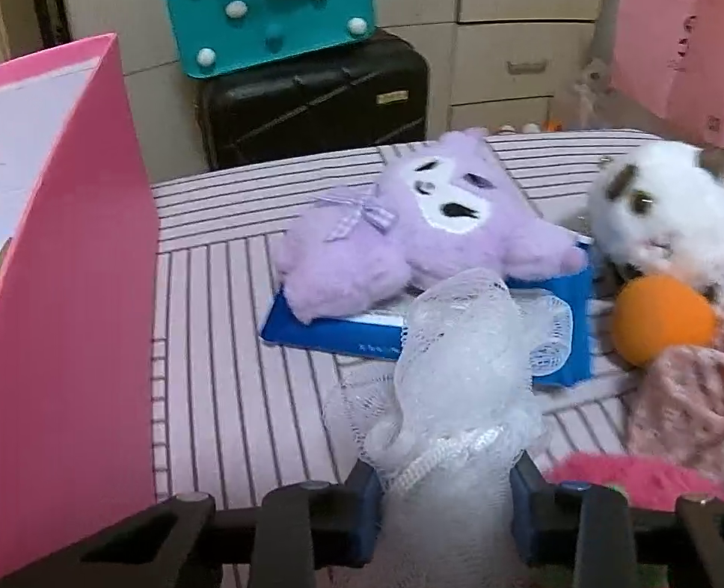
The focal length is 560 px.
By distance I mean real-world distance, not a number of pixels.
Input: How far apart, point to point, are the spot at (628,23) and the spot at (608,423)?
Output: 92.1 centimetres
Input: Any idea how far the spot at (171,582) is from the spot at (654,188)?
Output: 21.4 centimetres
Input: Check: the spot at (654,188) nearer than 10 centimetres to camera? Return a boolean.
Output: false
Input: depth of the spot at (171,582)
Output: 6.5 centimetres
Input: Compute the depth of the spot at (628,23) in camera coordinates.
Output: 83.7 centimetres
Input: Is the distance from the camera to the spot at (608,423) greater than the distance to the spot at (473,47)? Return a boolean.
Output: false
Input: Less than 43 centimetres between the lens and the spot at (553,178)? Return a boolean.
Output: true
